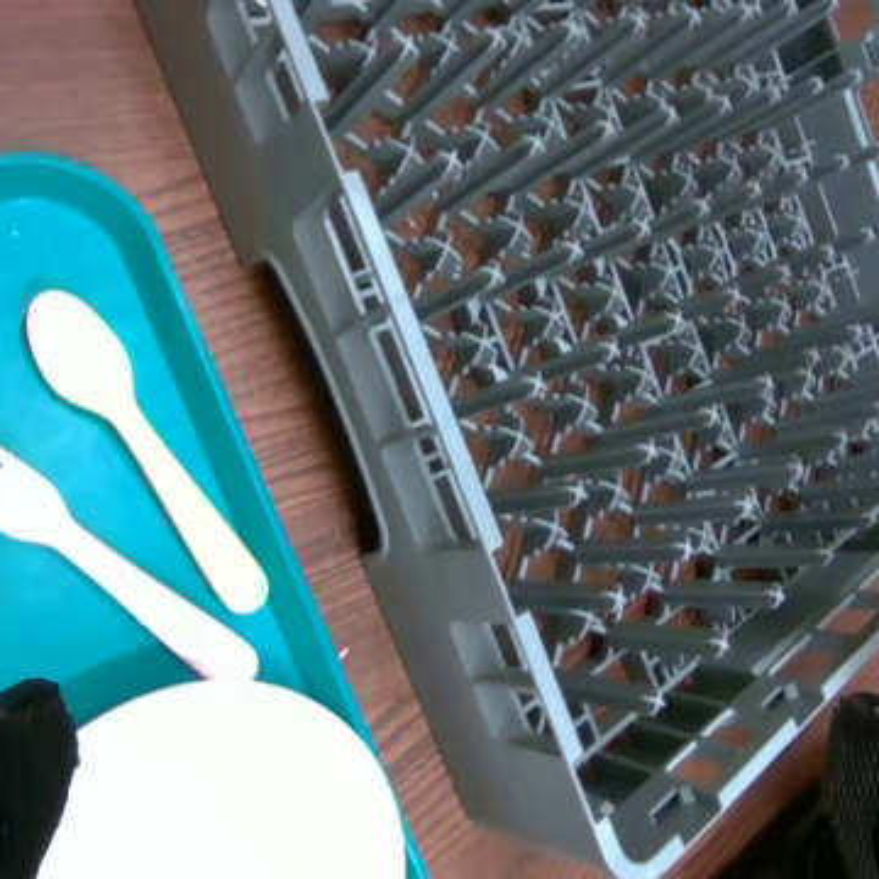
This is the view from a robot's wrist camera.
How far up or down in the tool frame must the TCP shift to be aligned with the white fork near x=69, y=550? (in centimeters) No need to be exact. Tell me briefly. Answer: You'd move 11 centimeters down.
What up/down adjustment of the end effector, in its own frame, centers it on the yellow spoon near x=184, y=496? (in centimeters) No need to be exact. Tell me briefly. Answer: Move the gripper 10 centimeters down.
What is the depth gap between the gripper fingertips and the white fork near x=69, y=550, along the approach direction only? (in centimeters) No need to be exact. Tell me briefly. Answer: 20 centimeters from the fingertips.
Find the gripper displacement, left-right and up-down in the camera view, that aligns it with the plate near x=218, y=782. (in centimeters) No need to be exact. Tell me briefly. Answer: Approximately 10 centimeters to the left and 21 centimeters down.
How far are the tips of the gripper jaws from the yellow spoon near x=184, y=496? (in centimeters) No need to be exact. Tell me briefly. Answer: It's 28 centimeters.
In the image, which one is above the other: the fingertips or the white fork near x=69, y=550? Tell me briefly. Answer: The white fork near x=69, y=550 appears above the fingertips in the image.
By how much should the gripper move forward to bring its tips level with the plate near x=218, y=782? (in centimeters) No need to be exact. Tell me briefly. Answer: Roughly 17 centimeters.
